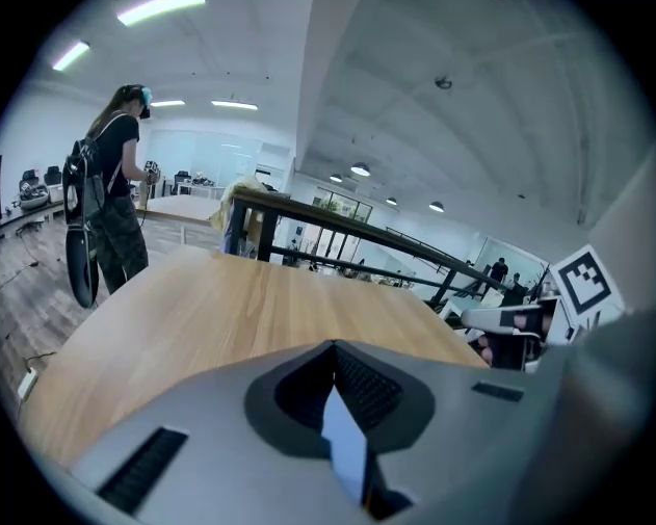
From where this photo was taken, how far away is the spot at column 440, row 135? -> The camera is separated from the spot at column 440, row 135 by 256 centimeters.
Relative to the spot at column 437, row 173, how far back does the spot at column 402, row 191 sit? -> The additional distance from the camera to the spot at column 402, row 191, beyond the spot at column 437, row 173, is 212 centimeters.
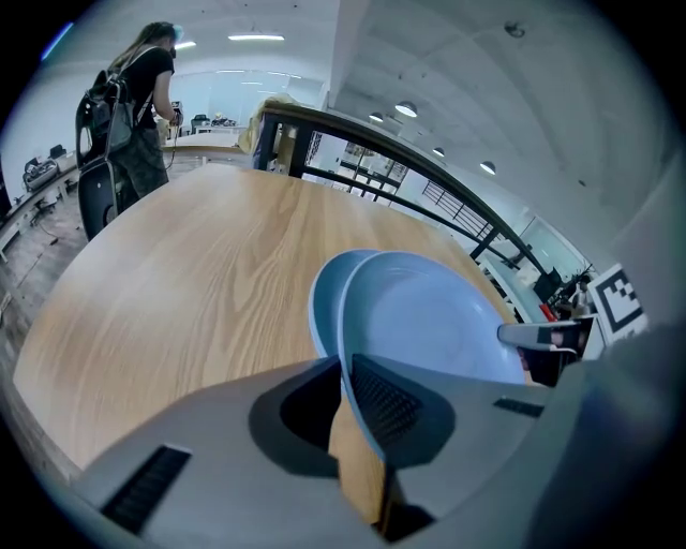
From where this photo was taken, how far away is the spot at column 411, row 132? -> The camera is separated from the spot at column 411, row 132 by 453 centimeters.
Relative to the spot at column 366, row 403, how far back does the spot at column 479, row 278 sit? -> The additional distance from the camera to the spot at column 479, row 278, beyond the spot at column 366, row 403, is 43 centimeters.
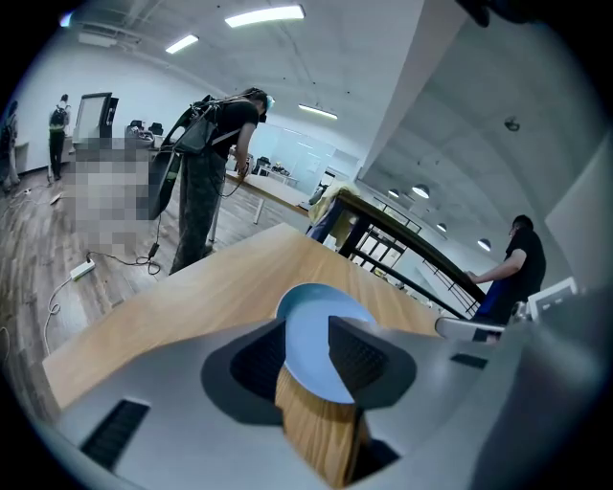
From where this photo was taken, how far away is the large plate at column 321, row 304? -> The camera is separated from the large plate at column 321, row 304 by 32 centimeters.
Relative to the spot at column 320, row 358, how far back does the spot at column 331, row 264 sit? -> The additional distance from the camera to the spot at column 331, row 264, beyond the spot at column 320, row 358, is 32 centimeters.
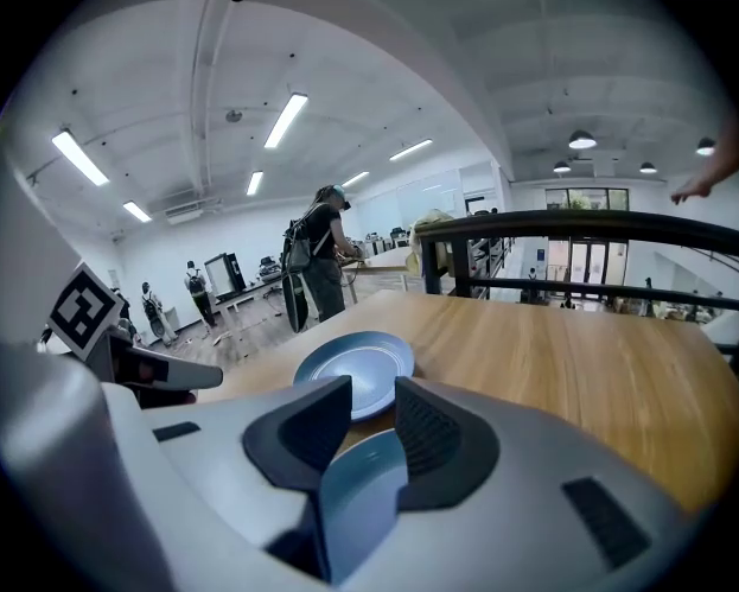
From where this photo was taken, how far away is the spot at column 415, row 161? -> The camera is separated from the spot at column 415, row 161 by 431 centimeters.
Relative to the spot at column 406, row 336, how far back does the spot at column 228, row 191 sit? -> The additional distance from the camera to the spot at column 228, row 191, beyond the spot at column 406, row 336, is 340 centimeters.
